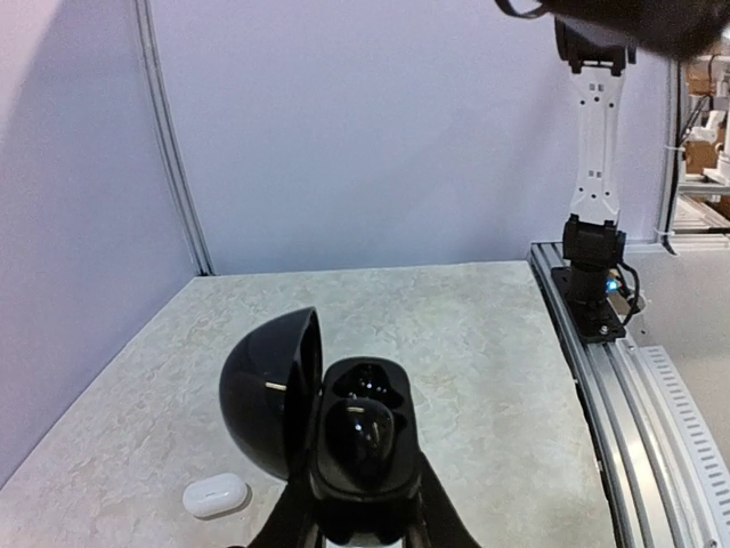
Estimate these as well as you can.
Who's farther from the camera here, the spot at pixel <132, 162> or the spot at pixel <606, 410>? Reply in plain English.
The spot at pixel <132, 162> lies farther out.
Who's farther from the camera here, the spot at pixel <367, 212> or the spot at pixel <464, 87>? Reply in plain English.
The spot at pixel <367, 212> lies farther out.
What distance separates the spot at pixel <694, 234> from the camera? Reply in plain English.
647 mm, roughly.
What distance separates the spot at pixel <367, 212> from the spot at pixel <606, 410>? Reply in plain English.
Best guess: 548 mm.
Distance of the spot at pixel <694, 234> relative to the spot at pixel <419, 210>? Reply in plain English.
Around 640 mm.
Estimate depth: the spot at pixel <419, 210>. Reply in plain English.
Estimated at 733 mm.
